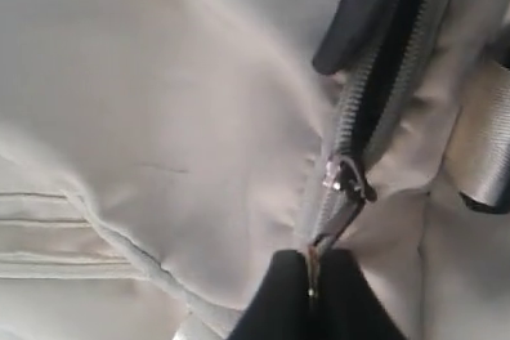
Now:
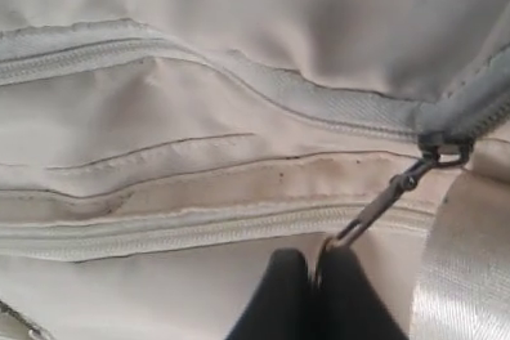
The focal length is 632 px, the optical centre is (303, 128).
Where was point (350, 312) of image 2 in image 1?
on the gripper
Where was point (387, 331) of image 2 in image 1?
on the gripper
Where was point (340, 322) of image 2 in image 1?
on the gripper
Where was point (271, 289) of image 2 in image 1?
on the gripper
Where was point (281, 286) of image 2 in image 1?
on the gripper
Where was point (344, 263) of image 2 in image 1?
on the gripper
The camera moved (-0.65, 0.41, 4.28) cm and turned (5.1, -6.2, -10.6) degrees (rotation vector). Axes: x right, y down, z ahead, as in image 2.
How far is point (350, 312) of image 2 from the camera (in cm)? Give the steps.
Match in image 1: it moves with the camera, so can't triangulate
Estimated depth: about 9.2 cm
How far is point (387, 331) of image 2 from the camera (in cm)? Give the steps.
Match in image 1: it moves with the camera, so can't triangulate
Estimated depth: about 8.8 cm
